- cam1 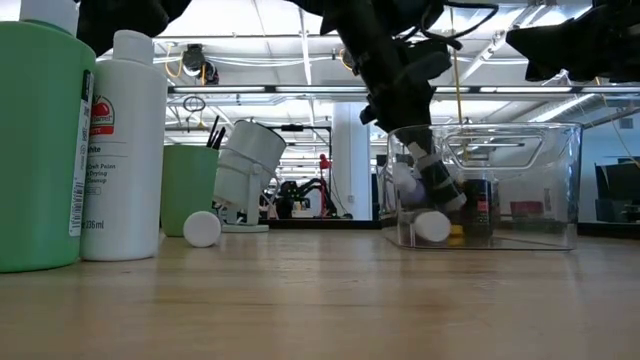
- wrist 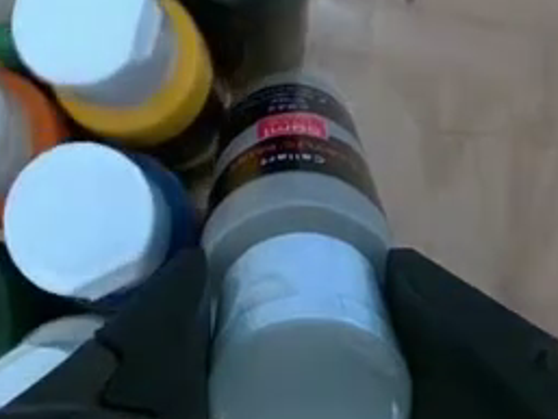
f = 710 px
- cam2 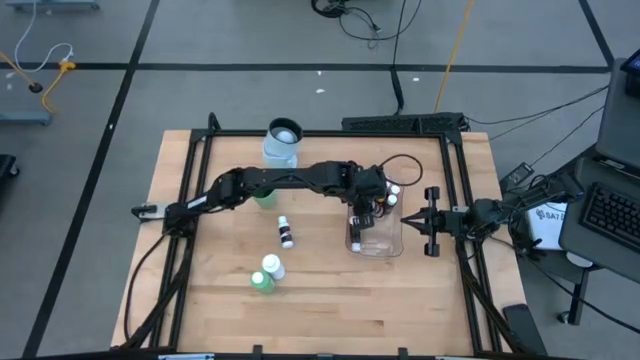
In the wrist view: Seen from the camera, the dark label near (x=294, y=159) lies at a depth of 4.7 inches.
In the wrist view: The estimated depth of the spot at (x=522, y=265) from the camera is 8.6 inches.
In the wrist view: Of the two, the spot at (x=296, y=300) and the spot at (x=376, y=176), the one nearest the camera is the spot at (x=296, y=300).
